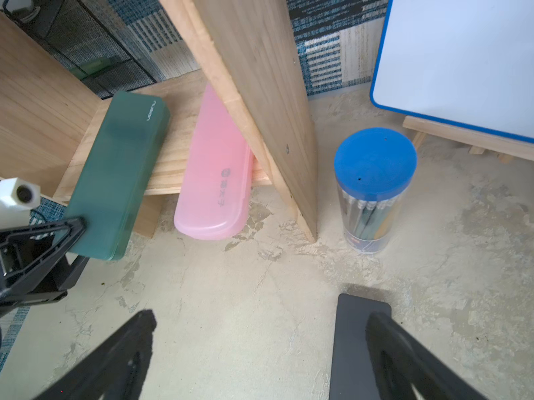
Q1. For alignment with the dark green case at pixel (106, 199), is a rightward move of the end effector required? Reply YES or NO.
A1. NO

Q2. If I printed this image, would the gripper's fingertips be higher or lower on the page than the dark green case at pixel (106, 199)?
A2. lower

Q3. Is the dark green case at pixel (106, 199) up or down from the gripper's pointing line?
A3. down

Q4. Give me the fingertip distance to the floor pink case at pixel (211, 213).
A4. 5.1 in

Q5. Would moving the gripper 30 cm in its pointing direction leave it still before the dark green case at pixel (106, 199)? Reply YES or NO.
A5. NO

